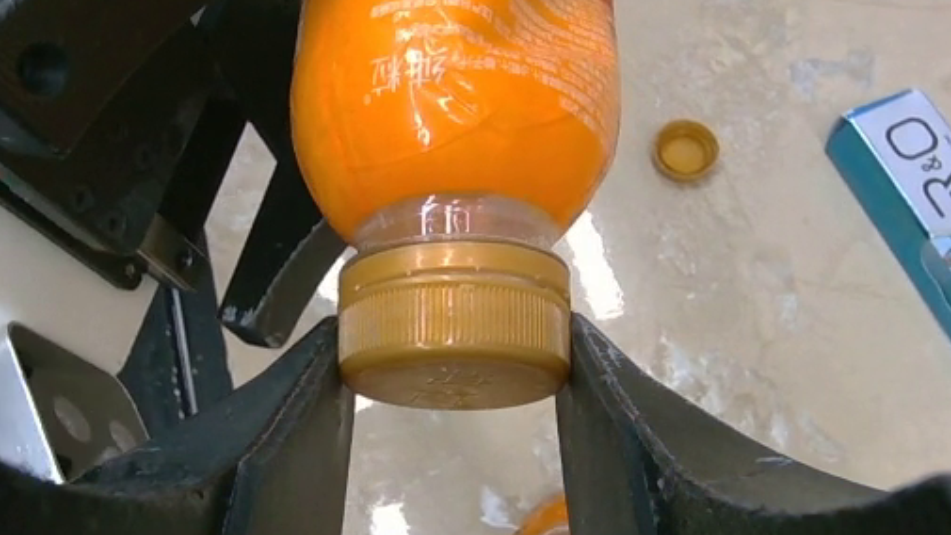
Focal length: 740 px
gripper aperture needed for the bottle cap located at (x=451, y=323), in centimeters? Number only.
3.7
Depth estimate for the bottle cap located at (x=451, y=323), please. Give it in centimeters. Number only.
11.1
